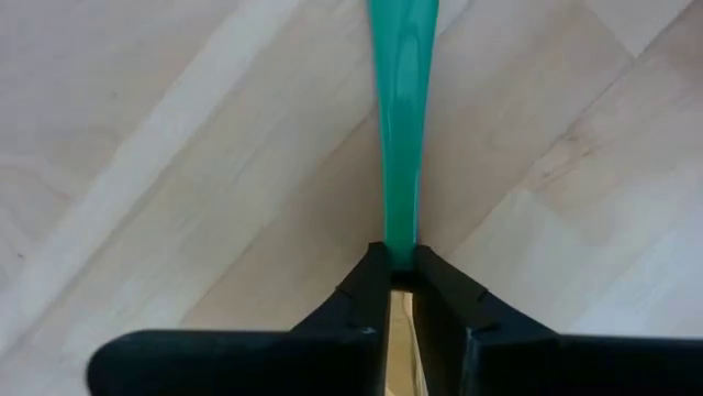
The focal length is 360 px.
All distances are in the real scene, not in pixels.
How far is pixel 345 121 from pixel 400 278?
0.153ft

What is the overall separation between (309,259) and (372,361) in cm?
5.8

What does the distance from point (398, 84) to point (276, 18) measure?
37 millimetres

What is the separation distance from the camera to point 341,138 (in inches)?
3.90

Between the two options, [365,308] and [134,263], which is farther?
[134,263]

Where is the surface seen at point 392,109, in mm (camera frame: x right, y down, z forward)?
(10, -25, 95)

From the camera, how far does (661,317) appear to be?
0.113m

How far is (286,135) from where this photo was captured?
3.87 inches

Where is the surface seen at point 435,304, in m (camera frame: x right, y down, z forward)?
(0.016, 0.021, 0.072)

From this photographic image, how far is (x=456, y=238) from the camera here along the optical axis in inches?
4.15

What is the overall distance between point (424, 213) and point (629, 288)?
0.234ft

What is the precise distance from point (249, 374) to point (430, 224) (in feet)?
0.253

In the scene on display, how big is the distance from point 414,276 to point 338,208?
0.095ft

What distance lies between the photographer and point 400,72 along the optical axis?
9.4 cm

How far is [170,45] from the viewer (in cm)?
9.3

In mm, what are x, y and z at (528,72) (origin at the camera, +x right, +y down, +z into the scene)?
(49, -36, 99)

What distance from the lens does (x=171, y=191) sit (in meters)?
0.099

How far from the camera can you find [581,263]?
0.357 ft

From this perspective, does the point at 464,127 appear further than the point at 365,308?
Yes

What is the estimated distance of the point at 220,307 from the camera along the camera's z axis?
0.346ft
